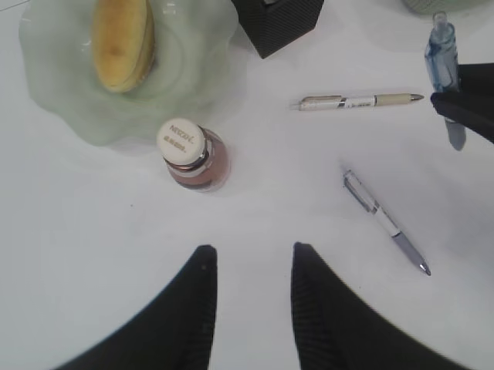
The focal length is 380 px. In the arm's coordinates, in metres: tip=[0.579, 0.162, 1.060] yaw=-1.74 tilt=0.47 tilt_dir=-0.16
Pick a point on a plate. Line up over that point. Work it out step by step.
Plate: pixel (194, 31)
Going straight down, the gripper lands at: (251, 228)
Gap right in the picture ≈ -0.064 m
Gap up in the picture ≈ 0.219 m
Picture right, in the arm's axes = (cos(yaw), sin(yaw)) = (cos(-1.74), sin(-1.74)) = (-0.168, -0.986)
Picture up, in the arm's axes = (-sin(yaw), cos(yaw)) = (0.986, -0.168)
Move = gap right * picture right + gap up * picture up = -0.064 * (-0.168, -0.986) + 0.219 * (0.986, -0.168) = (0.227, 0.026) m
New position = tip + move = (0.579, 0.162) + (0.227, 0.026) = (0.806, 0.188) m
Length of the move = sqrt(0.227^2 + 0.026^2) = 0.228 m
Already lined up (within 0.02 m)? 0.228 >= 0.02, so no
